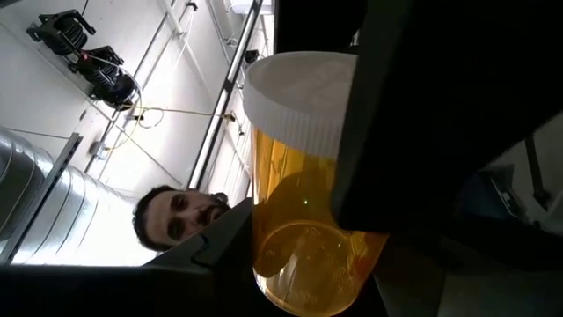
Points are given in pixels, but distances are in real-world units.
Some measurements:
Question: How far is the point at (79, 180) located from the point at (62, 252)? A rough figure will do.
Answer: Around 43 cm.

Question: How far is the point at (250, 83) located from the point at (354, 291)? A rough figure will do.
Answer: Around 7 cm.

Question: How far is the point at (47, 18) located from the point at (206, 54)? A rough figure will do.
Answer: Around 234 cm.

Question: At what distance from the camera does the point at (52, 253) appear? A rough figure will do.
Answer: Around 159 cm.

